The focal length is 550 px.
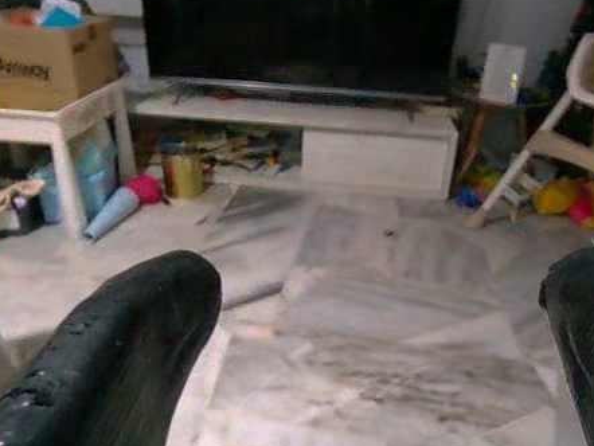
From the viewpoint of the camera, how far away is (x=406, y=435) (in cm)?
107.4

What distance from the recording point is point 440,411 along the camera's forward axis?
1.13 m

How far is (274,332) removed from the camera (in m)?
1.37

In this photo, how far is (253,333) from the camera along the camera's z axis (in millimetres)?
1366

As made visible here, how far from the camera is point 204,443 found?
1.06m

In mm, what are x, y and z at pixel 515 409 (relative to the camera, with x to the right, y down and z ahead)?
(476, 406, 1133)

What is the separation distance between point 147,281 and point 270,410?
3.704ft

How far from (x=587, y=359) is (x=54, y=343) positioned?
0.08 metres

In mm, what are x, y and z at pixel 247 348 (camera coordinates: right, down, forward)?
(-120, 308, 1320)

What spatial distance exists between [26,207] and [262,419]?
110.2cm

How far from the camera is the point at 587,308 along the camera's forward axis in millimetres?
83

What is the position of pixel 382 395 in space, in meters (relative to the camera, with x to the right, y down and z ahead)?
(0.189, 0.384, 1.176)

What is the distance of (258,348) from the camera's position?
1.32 m

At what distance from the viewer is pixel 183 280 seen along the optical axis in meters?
0.09

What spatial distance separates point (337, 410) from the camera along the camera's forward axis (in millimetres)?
1139

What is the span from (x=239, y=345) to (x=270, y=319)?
0.425 feet
